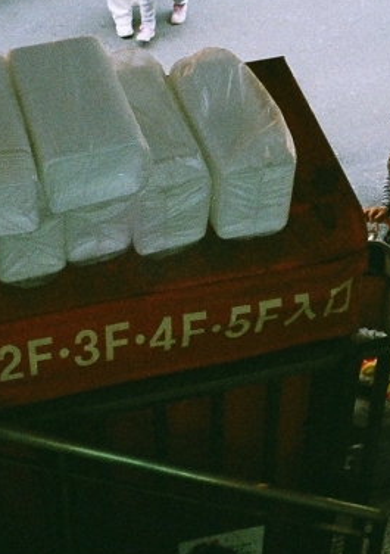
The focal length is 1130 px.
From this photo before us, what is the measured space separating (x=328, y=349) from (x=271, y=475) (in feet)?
2.44

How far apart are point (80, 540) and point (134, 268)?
1.26m

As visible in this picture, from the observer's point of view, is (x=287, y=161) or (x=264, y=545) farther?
(x=264, y=545)

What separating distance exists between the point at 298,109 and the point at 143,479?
1.67 m

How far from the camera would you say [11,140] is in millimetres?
3787

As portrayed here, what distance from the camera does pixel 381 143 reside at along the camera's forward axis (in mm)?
8569

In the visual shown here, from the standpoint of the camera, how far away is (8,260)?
392 centimetres

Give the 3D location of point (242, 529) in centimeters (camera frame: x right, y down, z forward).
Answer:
(20, 107, 480)

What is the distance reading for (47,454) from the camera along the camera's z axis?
4.41 m

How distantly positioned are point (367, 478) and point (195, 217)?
1.49 meters

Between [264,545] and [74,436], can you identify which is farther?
[264,545]

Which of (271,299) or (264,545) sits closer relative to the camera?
(271,299)

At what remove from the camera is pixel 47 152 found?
3745 millimetres

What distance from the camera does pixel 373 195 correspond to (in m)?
8.09

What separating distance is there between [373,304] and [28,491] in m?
1.58

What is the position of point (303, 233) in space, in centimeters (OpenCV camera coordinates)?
(41, -16, 425)

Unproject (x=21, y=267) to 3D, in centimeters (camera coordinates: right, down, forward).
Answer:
(-61, -3, 395)

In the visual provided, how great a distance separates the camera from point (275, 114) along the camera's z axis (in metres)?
4.13

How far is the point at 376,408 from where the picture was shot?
462cm

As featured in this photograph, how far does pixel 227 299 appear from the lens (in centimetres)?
411

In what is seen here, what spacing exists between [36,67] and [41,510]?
1827 mm
